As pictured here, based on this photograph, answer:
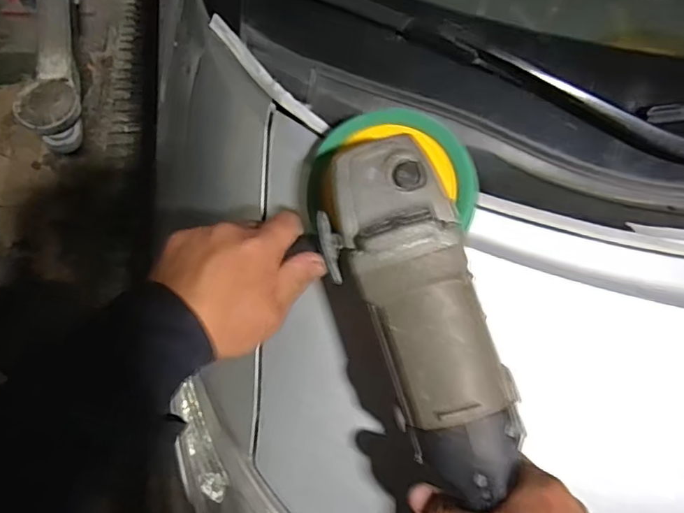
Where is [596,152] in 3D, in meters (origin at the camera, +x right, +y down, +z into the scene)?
(0.252, -0.104, 0.558)

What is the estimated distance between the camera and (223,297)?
366 mm

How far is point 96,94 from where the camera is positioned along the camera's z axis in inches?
77.25

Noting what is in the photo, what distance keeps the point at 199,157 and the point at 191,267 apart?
283 millimetres

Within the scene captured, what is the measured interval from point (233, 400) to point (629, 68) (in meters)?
0.518

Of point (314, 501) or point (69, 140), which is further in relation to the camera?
point (69, 140)

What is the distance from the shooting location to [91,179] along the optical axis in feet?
5.268

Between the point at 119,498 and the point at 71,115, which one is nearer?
the point at 71,115

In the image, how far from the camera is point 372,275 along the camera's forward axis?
14.97 inches

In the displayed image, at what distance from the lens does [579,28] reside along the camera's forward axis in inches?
24.75

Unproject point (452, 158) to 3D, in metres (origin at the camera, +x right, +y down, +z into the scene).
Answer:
(0.095, -0.086, 0.481)

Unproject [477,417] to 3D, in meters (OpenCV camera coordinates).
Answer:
(0.089, 0.106, 0.373)

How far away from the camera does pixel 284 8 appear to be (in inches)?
26.54

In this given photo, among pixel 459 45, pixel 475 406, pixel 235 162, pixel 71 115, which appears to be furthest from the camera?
pixel 71 115

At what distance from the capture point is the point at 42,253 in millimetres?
1584

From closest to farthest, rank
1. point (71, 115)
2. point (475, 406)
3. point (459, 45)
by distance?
point (475, 406)
point (459, 45)
point (71, 115)

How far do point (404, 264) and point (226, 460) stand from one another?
0.342 metres

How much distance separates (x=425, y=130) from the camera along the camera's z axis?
0.486 m

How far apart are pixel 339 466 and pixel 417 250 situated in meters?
0.267

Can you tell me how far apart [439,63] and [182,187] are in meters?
0.326

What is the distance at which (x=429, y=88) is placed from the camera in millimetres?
564

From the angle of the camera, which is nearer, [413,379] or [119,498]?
[413,379]

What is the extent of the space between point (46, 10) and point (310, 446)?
119.0 centimetres
